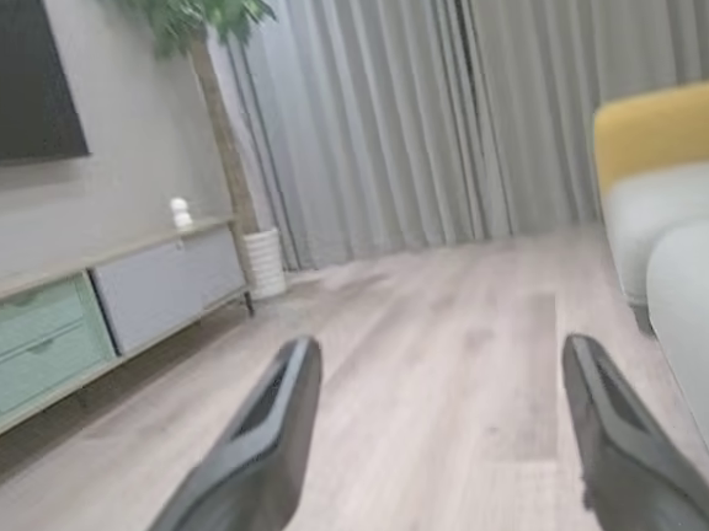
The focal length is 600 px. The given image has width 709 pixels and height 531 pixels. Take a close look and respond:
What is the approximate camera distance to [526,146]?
353.0 centimetres

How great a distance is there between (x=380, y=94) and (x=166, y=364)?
2068mm

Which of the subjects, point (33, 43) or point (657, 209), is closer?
point (657, 209)

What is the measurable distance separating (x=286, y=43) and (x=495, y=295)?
2241 millimetres

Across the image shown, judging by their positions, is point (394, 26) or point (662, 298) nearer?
point (662, 298)

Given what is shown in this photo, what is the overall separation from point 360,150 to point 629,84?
5.343ft

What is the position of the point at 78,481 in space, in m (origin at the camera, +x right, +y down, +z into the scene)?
(-0.721, 0.571, 1.643)

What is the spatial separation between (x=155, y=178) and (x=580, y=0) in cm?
243.4

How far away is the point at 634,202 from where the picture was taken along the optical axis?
187.6 cm

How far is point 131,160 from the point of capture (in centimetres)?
294.2

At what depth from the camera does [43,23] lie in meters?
2.493

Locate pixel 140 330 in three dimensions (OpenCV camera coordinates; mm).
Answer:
(-767, 240, 2299)

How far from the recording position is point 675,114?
242.7 cm

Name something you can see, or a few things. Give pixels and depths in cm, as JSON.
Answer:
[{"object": "floor", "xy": [438, 365], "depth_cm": 184.7}, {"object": "curtains", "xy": [438, 59], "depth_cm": 357.2}]

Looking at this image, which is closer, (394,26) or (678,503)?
(678,503)

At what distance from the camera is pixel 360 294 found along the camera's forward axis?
2977 mm

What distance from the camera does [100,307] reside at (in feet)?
7.032

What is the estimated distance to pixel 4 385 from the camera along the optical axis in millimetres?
1792
